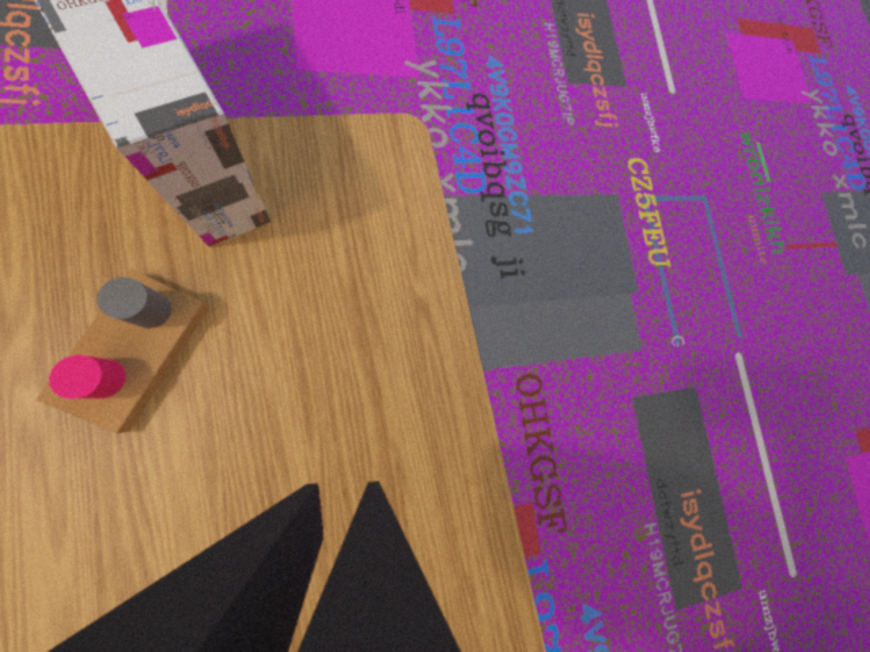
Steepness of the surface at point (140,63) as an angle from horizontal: 0 deg
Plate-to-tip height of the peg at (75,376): 20 mm
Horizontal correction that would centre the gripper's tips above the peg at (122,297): 129 mm
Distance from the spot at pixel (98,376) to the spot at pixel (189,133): 115 mm
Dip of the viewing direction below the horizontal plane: 74 deg
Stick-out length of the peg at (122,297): 26 mm
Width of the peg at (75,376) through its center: 20 mm
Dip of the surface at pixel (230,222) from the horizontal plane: 90 deg
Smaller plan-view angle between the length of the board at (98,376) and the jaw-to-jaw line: 63 deg
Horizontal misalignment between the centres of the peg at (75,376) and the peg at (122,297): 39 mm
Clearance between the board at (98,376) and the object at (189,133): 30 mm
